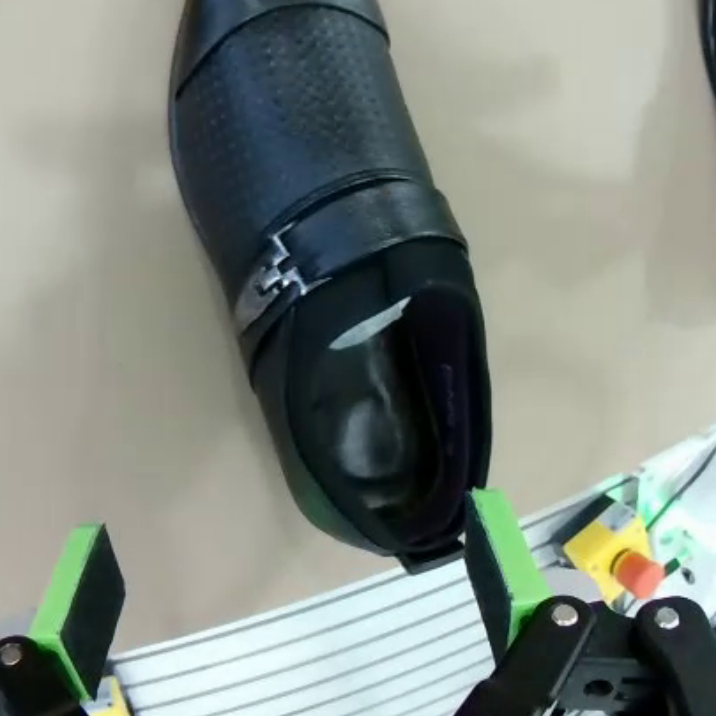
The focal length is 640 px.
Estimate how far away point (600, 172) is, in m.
0.316
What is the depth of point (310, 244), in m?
0.201
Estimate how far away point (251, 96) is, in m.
0.214
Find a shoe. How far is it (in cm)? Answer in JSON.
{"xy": [326, 228], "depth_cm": 20.0}
